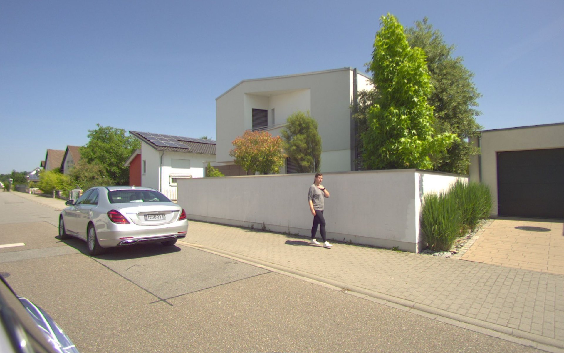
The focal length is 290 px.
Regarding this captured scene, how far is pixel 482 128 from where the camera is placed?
31.4 feet

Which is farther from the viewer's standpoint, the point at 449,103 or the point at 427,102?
the point at 449,103

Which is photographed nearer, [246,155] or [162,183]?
[246,155]

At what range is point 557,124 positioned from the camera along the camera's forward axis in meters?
8.97

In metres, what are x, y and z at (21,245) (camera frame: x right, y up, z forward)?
(-6.90, -1.82, 7.90)

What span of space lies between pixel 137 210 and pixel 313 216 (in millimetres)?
3830

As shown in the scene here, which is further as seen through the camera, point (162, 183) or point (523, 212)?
point (162, 183)

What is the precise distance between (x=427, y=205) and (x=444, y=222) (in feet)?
1.81

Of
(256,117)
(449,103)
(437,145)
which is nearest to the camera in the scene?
(437,145)

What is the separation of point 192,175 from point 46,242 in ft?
59.5

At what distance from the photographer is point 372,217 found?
6.89m

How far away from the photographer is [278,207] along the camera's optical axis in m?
9.01

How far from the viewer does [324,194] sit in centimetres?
721

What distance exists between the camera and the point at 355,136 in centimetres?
1217

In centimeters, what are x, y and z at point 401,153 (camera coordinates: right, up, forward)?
(290, 49, 689)

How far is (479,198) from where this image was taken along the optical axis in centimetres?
783

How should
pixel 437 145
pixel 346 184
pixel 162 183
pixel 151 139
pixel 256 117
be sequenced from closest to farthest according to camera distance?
1. pixel 437 145
2. pixel 346 184
3. pixel 256 117
4. pixel 162 183
5. pixel 151 139

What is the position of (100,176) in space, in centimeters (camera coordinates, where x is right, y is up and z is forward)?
(-2095, -15, 3470)

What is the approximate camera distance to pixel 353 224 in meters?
7.21

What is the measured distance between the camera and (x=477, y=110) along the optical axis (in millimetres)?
9242

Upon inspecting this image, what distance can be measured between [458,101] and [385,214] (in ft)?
17.5

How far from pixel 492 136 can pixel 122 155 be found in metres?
42.0

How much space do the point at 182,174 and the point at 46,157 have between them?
5823cm
